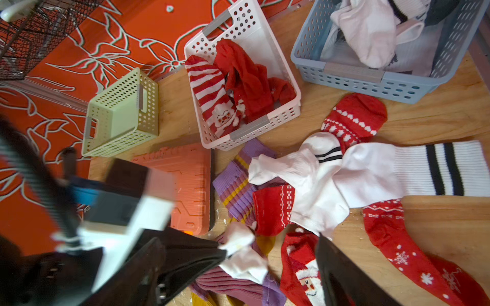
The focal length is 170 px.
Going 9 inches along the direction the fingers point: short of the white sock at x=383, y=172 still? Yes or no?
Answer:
No
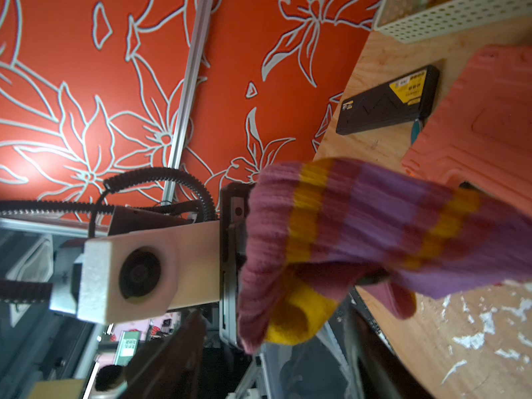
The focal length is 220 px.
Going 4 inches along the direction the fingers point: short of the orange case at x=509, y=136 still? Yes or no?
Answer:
Yes
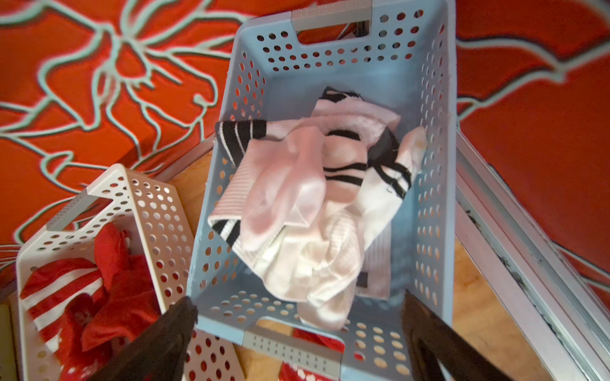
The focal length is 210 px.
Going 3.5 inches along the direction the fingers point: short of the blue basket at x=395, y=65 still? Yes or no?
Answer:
Yes
